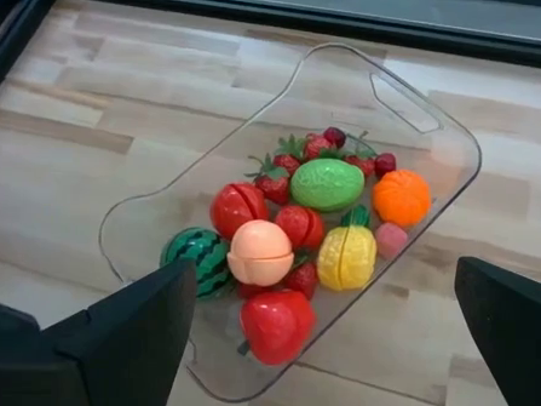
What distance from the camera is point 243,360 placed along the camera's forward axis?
0.344 meters

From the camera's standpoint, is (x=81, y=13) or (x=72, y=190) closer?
(x=72, y=190)

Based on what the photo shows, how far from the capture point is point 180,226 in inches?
15.82

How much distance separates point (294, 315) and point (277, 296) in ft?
0.066

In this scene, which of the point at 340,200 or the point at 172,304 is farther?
the point at 340,200

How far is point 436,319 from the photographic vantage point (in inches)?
13.00

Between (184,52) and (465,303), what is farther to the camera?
(184,52)

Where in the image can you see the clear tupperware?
[424, 112]

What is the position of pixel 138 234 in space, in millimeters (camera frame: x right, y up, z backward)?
(-131, -31, -406)

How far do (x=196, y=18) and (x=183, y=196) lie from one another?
0.804 feet

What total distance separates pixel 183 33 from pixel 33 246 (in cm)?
30.0

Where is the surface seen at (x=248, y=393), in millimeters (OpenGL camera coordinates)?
(-18, -160, -333)

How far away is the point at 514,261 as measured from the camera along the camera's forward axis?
1.108 ft

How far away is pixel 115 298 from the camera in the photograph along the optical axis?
0.265 feet

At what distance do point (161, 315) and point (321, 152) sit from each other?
302 mm

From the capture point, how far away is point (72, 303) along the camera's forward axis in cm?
38.8

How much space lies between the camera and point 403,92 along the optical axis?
0.422 m

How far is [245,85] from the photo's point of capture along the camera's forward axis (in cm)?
45.7
